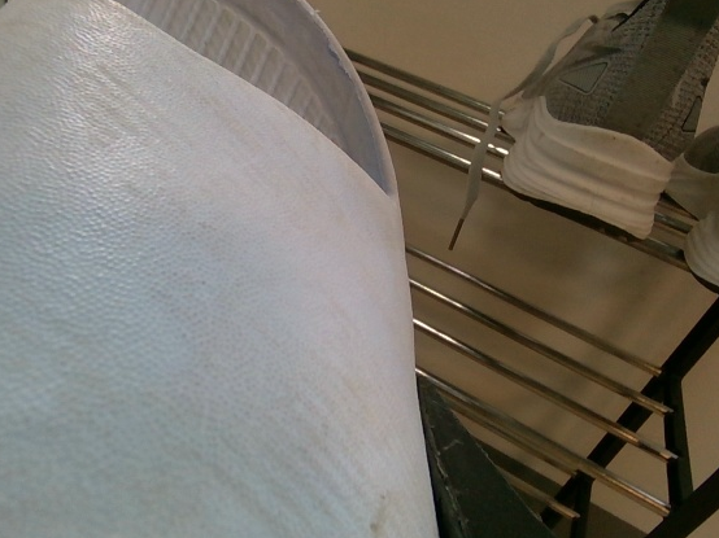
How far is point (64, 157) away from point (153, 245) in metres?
0.015

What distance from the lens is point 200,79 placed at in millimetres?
71

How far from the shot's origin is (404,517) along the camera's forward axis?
6.3 cm

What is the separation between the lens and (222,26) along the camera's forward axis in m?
0.092

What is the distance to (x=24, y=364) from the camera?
54 mm

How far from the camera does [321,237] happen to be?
7.0 cm

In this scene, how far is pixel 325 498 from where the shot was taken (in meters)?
0.058

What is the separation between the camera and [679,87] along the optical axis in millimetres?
237

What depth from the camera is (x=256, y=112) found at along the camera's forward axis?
73 millimetres

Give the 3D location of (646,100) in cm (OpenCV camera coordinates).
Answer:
(13.3, -7.8, 23.9)

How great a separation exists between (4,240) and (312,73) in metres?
0.060

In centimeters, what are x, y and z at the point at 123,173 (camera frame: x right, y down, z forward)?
(-2.8, -1.1, 6.1)

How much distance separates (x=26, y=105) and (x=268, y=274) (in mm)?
36

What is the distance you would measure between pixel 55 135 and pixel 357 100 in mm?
53

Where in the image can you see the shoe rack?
[540, 351]
